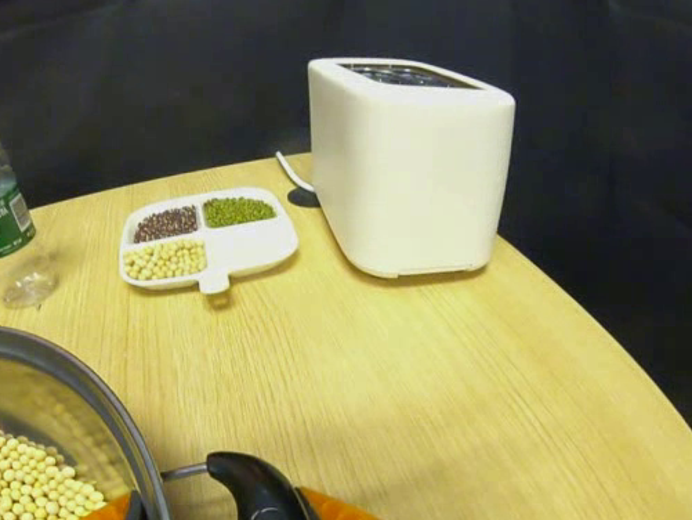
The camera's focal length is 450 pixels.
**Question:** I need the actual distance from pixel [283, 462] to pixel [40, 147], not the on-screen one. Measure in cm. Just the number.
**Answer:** 58.1

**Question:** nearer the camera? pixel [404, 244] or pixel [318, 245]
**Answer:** pixel [404, 244]

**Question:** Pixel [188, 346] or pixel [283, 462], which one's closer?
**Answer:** pixel [283, 462]

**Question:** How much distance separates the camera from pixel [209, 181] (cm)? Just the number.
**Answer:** 54.1

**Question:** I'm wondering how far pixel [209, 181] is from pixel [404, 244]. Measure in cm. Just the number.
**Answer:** 31.4

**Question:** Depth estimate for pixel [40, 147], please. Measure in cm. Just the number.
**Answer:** 50.0

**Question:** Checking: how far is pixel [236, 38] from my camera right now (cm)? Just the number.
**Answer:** 55.2

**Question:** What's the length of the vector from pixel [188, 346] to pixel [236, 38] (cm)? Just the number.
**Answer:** 51.0

